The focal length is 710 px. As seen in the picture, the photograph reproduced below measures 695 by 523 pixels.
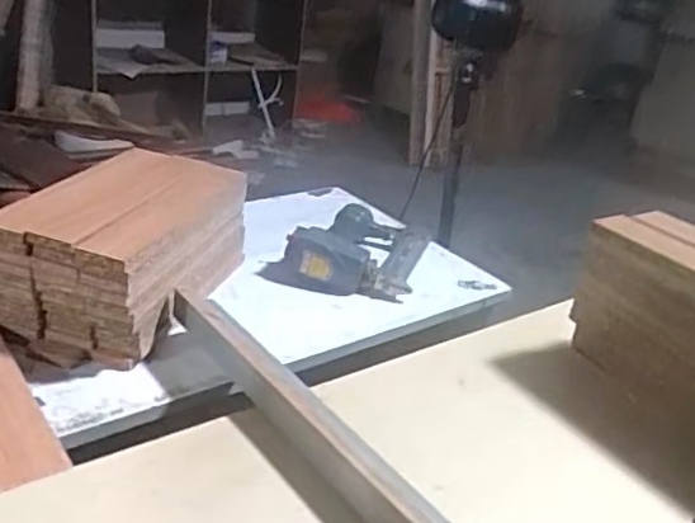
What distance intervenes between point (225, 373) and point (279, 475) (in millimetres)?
180

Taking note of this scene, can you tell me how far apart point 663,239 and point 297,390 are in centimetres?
40.0

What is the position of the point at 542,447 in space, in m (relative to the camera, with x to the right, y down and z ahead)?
(0.170, 0.163, 0.625)

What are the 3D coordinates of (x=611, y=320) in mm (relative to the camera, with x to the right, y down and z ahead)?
(281, 63, 758)

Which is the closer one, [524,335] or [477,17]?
[524,335]

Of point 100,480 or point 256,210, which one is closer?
point 100,480

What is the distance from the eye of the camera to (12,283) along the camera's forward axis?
72.0cm

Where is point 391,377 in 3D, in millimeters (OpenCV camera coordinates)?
(46, 123, 758)

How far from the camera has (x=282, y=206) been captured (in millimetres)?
1194

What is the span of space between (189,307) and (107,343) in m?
0.091

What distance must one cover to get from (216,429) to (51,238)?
0.250 meters

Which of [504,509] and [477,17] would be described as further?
[477,17]

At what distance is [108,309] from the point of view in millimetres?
700

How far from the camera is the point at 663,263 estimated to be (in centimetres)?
68.7

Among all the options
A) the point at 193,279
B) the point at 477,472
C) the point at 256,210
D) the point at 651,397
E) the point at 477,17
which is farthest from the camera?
the point at 477,17

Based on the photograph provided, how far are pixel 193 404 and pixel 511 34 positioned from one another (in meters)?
1.365

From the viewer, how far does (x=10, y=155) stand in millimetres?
2608

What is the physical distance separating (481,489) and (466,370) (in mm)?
182

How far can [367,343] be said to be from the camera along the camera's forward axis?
85.7 cm

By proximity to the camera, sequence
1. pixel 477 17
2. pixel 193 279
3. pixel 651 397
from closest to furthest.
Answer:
pixel 651 397, pixel 193 279, pixel 477 17

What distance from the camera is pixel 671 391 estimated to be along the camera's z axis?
2.282 ft

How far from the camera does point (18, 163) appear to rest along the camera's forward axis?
255.6 cm

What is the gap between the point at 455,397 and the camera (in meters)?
0.726
